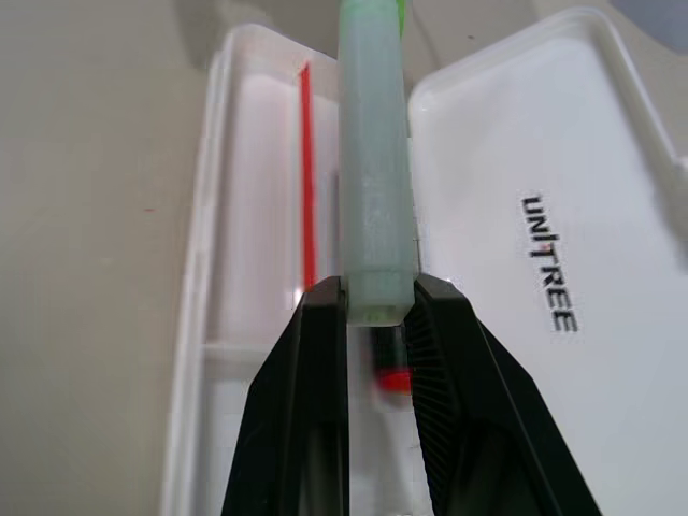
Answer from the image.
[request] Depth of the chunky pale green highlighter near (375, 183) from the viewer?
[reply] Maybe 9.0 cm.
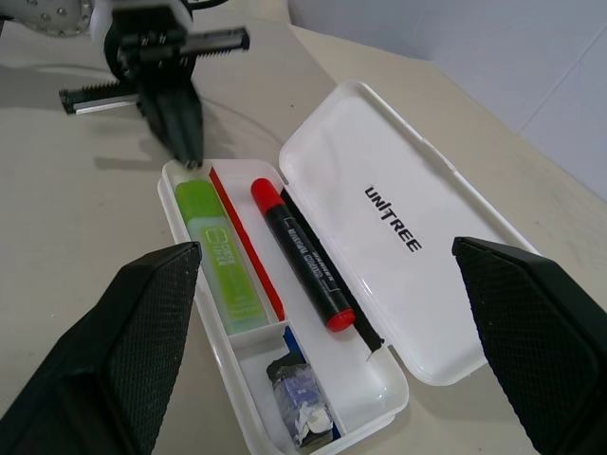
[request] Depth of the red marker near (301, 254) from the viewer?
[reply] Maybe 22.9 cm.
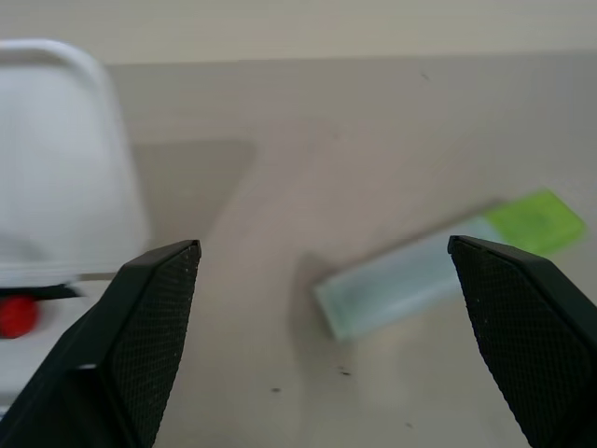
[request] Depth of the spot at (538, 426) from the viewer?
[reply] Maybe 6.6 cm.
